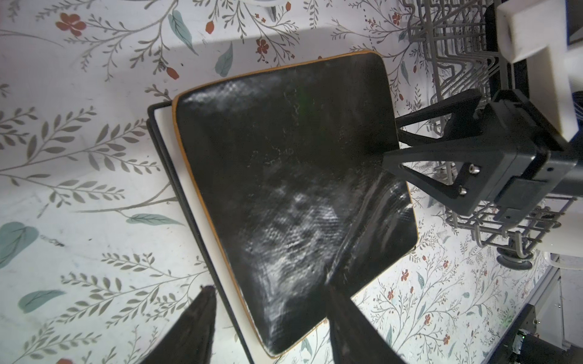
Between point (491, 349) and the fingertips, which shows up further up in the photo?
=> the fingertips
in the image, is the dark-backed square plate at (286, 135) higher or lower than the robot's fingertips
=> higher
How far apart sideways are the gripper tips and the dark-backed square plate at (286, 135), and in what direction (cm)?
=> 1.2 centimetres right
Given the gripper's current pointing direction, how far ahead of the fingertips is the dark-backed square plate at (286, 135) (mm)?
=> ~99 millimetres
